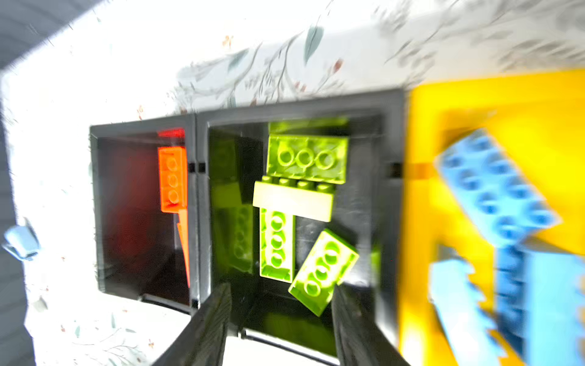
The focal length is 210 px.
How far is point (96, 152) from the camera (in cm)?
17.5
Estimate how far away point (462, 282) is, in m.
0.12
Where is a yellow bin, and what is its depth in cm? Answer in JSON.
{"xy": [510, 99], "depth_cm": 7.8}
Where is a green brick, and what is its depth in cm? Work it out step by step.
Position in the image: (332, 258)
Edge pixels: (302, 303), (343, 239)
Apparent span = sqrt((343 - 302)^2 + (303 - 239)^2) = 76 px
True span ≈ 6.7 cm
Distance from the camera = focal length * true span / apparent span = 210 * 6.7 / 76 = 18.5 cm
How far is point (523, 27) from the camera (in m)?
0.13
